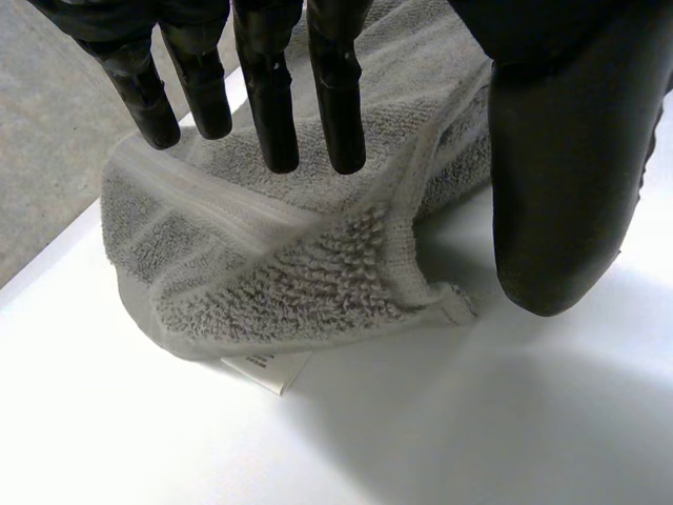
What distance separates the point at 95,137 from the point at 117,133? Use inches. Roughly 1.3 in.
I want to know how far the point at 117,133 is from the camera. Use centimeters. I'd estimate 63.0 cm.
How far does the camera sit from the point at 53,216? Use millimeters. Depth: 596 mm.
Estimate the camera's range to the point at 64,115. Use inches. I'd say 23.0 in.
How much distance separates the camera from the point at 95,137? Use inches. Depth: 24.1 in.
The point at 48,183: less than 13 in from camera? no
